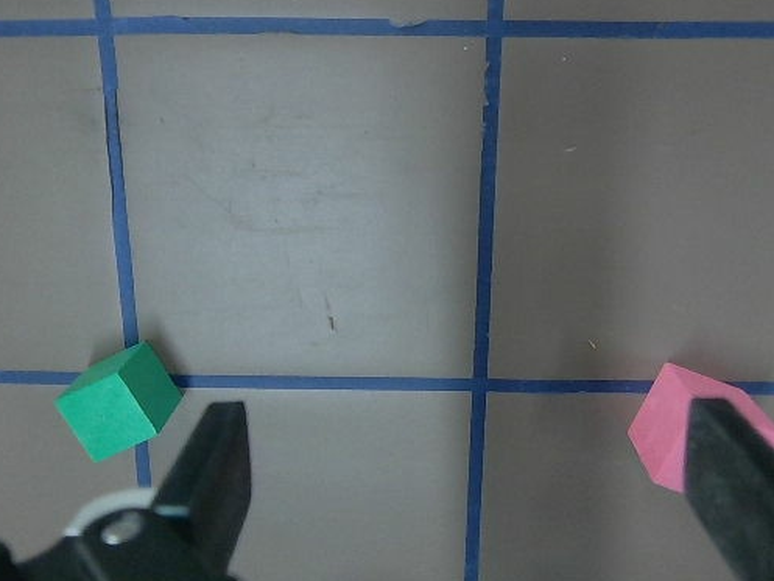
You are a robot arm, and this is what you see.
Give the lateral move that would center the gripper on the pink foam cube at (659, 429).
14.0 centimetres right.
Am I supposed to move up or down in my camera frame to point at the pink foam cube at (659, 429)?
Down.
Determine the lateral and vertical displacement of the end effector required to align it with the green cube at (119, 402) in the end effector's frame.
20.1 centimetres left and 12.4 centimetres down.
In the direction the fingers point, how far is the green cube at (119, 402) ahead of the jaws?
About 27.0 centimetres.
